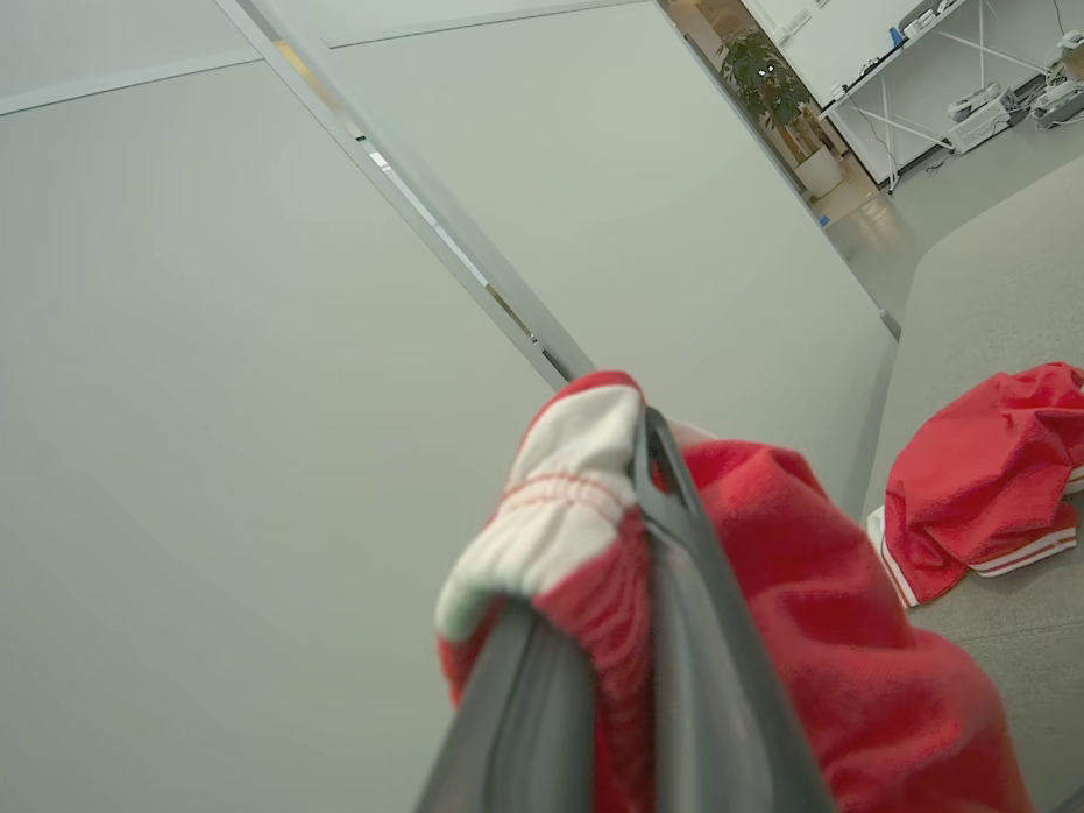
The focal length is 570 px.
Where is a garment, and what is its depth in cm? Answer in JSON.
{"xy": [1018, 447], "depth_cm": 43.3}
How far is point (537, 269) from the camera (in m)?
0.83
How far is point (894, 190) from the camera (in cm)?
382.5
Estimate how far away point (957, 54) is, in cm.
317.0
